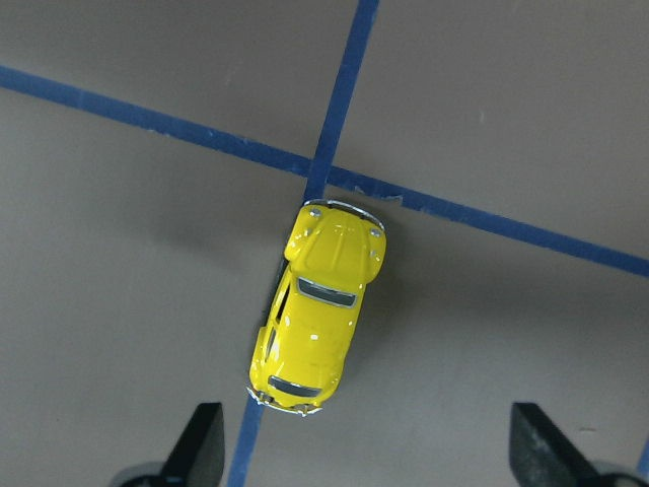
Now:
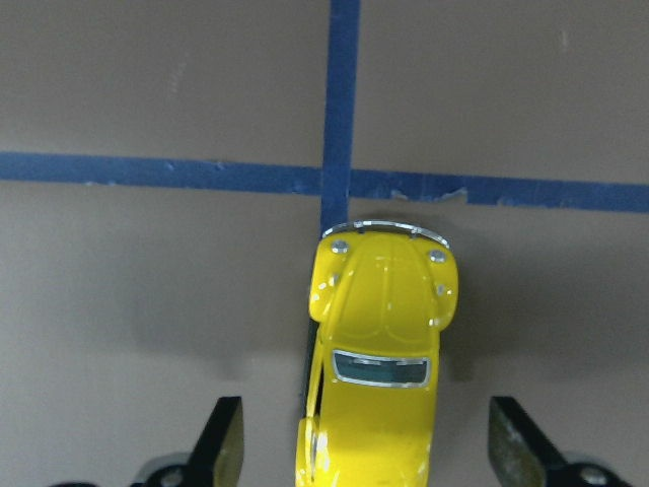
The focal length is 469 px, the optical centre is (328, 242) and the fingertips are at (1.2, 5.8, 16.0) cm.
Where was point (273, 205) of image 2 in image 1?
[274, 176]
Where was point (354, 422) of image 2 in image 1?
[303, 321]
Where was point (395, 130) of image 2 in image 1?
[366, 145]
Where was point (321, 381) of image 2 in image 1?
[287, 294]
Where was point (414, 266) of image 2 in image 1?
[359, 236]
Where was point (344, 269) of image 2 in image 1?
[314, 228]
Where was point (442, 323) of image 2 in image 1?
[369, 277]
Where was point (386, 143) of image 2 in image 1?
[358, 153]
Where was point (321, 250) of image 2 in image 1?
[303, 212]
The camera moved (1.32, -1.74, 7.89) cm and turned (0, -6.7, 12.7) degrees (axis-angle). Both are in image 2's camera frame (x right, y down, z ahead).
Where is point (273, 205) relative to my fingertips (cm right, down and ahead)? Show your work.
Match in image 1: (274, 176)
Lens distortion: small
Corrected for the turn = (274, 176) rotated by (0, 6.7, -12.7) degrees = (316, 184)
Disparity in x = 316 - 273 = 43 px
Pixels from centre = 316 - 328 = -12 px
Depth = (focal length · move right - pixels from centre · move ahead) / disparity = (469 · 1.32 - (-12) · 7.89) / 43 = (619.08 - (-94.68)) / 43 = 713.76 / 43 = 16.6 cm
Right of the camera = (x - centre x) · depth / focal length = (273 - 328) · 16.6 / 469 = -1.9 cm
Down from the camera = (y - centre y) · depth / focal length = (205 - 242) · 16.6 / 469 = -1.3 cm
From the fingertips = (right, down, depth) - fingertips = (-1.9, -1.3, 16.6) - (1.2, 5.8, 16.0) = (-3.1, -7.1, 0.6) cm
If I closed now, would that point be between the fingertips? no
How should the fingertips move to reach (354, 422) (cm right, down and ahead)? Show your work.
Match in image 1: (303, 321)
Lens distortion: small
Corrected for the turn = (303, 321) rotated by (0, 6.7, -12.7) degrees = (376, 319)
Disparity in y = 319 - 422 = -103 px
Pixels from centre = 319 - 242 = 77 px
Depth = (focal length · move down - pixels from centre · move ahead) / disparity = (469 · (-1.74) - 77 · 7.89) / (-103) = (-816.06 - 607.53) / (-103) = -1423.59 / (-103) = 13.8 cm
Right of the camera = (x - centre x) · depth / focal length = (354 - 328) · 13.8 / 469 = 0.8 cm
Down from the camera = (y - centre y) · depth / focal length = (422 - 242) · 13.8 / 469 = 5.3 cm
From the fingertips = (right, down, depth) - fingertips = (0.8, 5.3, 13.8) - (1.2, 5.8, 16.0) = (-0.4, -0.5, -2.2) cm
If I closed now, would that point be between the fingertips? yes
